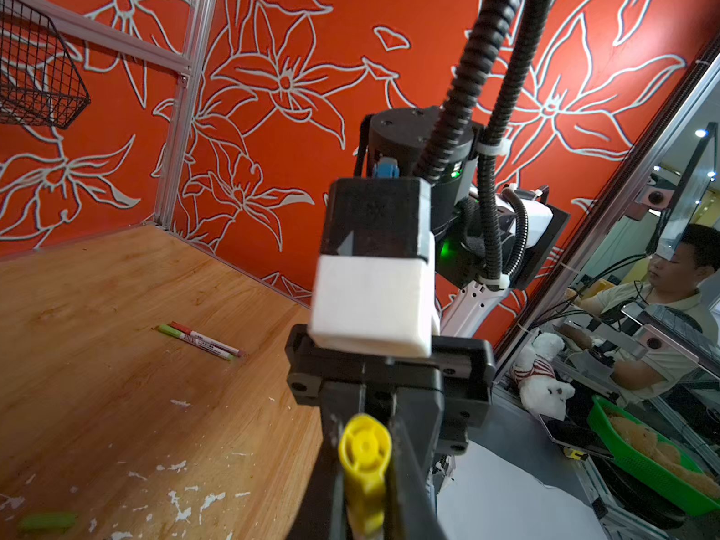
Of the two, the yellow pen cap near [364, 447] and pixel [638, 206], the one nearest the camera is the yellow pen cap near [364, 447].
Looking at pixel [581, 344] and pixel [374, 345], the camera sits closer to pixel [374, 345].
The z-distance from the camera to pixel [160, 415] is 44.3 cm.
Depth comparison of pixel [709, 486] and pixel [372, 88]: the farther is pixel [709, 486].
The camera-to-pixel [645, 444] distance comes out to 104.0 cm.
